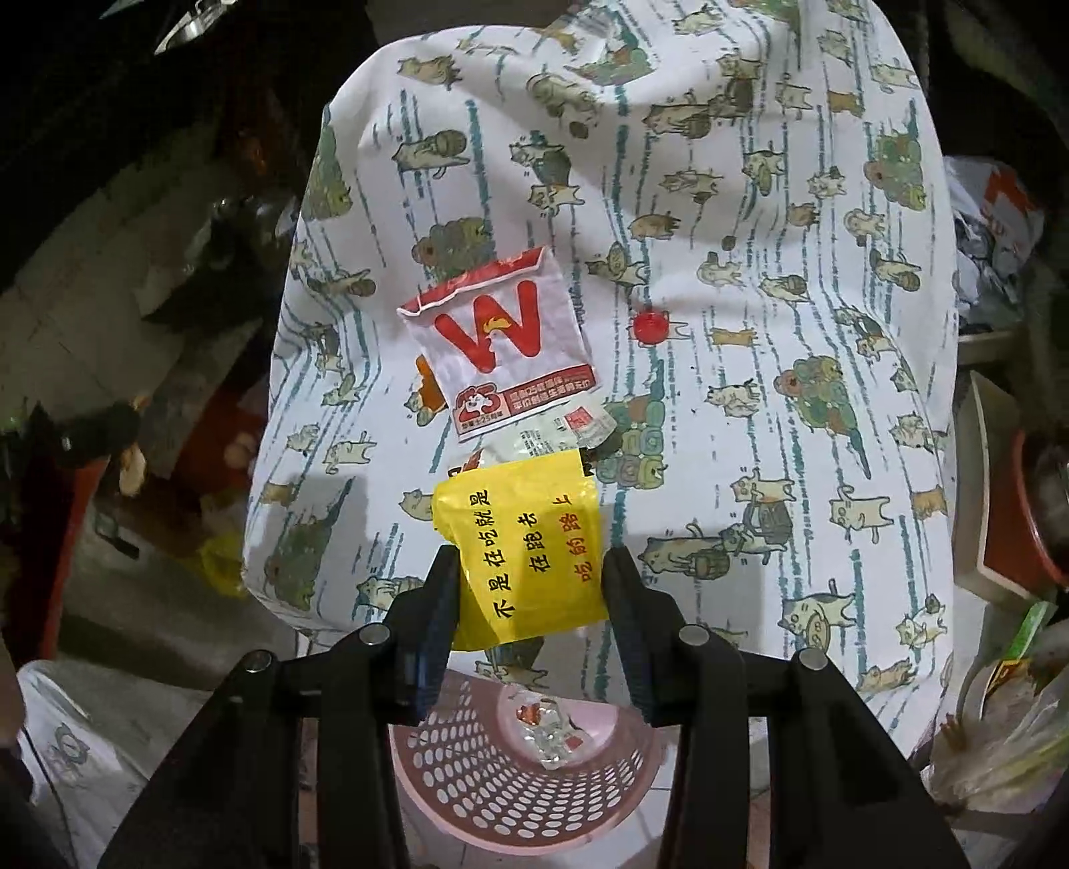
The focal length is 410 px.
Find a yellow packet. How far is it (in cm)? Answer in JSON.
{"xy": [524, 546], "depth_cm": 12.4}
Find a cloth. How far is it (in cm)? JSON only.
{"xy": [769, 202], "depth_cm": 24.0}
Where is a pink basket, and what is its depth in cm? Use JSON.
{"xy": [468, 787], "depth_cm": 30.4}
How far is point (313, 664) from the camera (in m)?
0.07
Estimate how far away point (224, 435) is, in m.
0.48
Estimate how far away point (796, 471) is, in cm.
22.7
